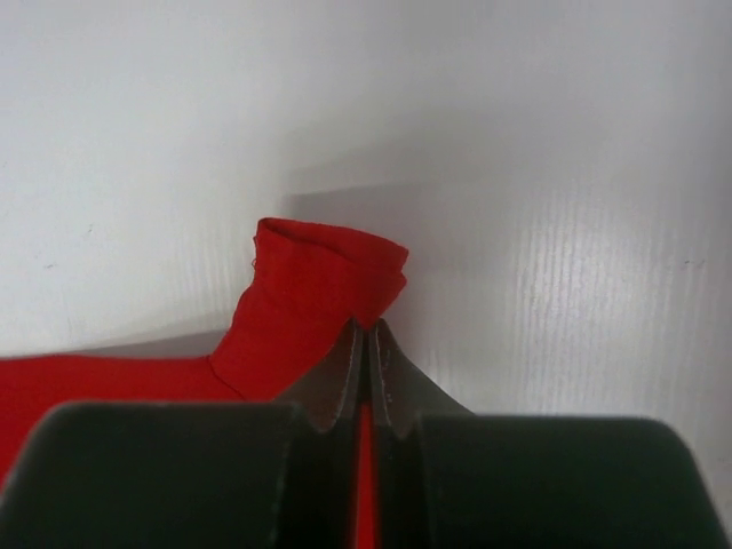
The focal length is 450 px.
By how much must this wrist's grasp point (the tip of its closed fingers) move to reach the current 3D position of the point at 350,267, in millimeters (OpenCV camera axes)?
(-4, -22, 1)

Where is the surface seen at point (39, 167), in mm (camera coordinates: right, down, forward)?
(-164, -56, 220)

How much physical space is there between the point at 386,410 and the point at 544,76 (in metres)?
0.142

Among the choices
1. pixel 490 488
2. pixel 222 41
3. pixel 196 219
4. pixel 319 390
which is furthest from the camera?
pixel 196 219

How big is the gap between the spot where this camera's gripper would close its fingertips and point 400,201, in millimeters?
62

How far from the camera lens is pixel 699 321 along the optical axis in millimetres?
168

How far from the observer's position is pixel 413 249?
0.612 ft

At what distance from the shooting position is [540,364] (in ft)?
0.610

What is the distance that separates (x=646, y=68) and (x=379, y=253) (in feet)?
0.371

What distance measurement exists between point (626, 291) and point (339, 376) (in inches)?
5.22

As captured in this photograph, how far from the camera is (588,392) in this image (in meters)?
0.184

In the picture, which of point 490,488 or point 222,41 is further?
point 222,41

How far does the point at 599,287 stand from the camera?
173 mm

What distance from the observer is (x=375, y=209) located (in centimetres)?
18.6

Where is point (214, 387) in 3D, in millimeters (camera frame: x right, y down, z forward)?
(-72, 51, 211)

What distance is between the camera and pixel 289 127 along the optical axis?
186mm

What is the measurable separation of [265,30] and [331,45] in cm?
2.8

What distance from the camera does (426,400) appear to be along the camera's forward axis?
0.262 ft

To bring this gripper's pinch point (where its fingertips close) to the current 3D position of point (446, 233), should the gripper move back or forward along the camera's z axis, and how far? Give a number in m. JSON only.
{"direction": "forward", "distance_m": 0.032}

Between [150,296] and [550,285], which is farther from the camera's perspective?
[150,296]

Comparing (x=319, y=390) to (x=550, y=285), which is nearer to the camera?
(x=319, y=390)

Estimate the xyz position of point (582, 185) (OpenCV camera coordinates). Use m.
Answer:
(0.081, -0.035, 0.166)

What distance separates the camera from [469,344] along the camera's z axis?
0.191 m

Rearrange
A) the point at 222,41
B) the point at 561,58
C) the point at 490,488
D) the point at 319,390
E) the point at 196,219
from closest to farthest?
1. the point at 490,488
2. the point at 319,390
3. the point at 561,58
4. the point at 222,41
5. the point at 196,219

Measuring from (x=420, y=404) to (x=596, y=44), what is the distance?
0.484ft

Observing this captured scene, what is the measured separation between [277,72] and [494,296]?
12.8cm

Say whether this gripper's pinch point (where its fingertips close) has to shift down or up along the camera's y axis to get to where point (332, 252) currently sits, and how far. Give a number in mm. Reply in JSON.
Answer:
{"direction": "up", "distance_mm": 27}
